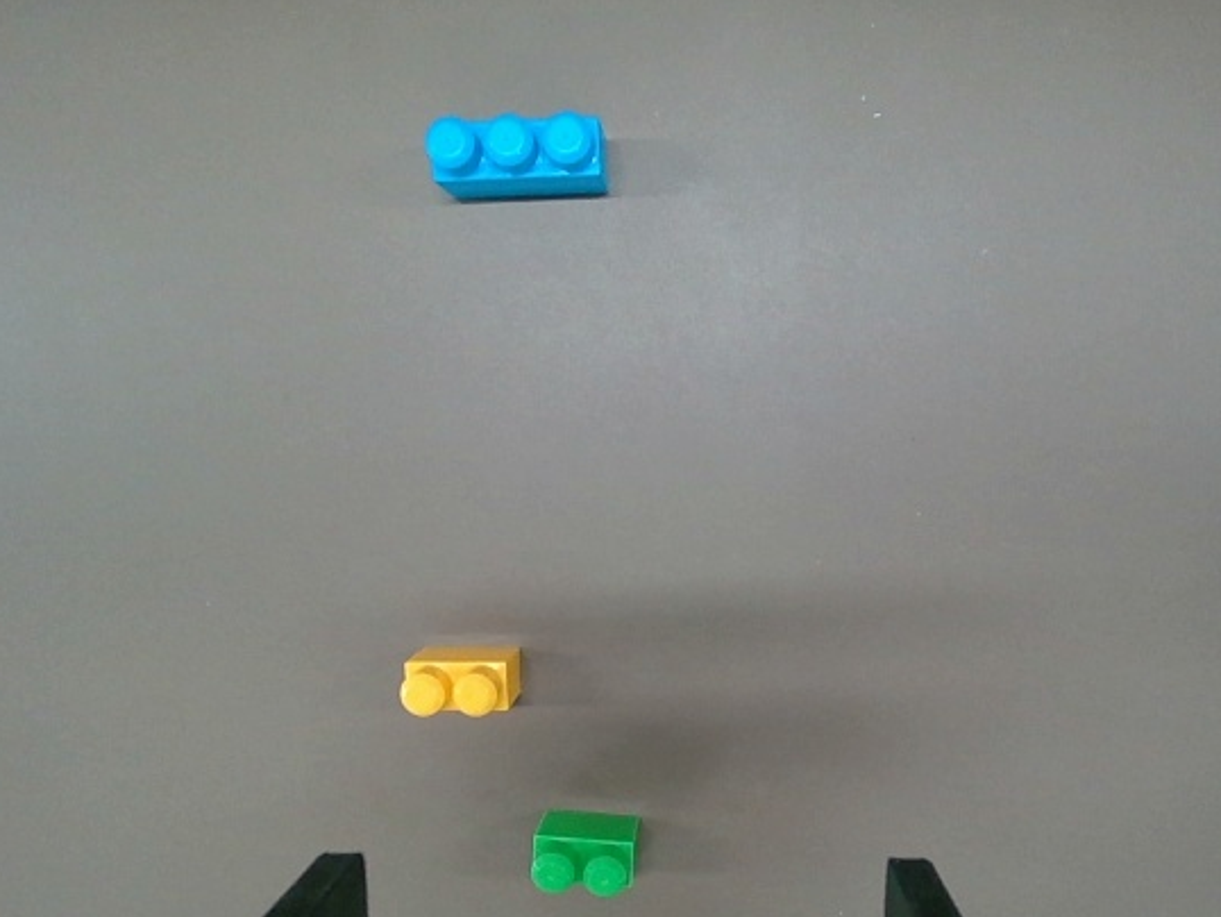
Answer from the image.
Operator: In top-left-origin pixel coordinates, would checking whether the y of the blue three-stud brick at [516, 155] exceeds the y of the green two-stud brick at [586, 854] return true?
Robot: no
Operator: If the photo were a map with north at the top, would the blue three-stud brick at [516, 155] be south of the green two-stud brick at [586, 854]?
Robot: no
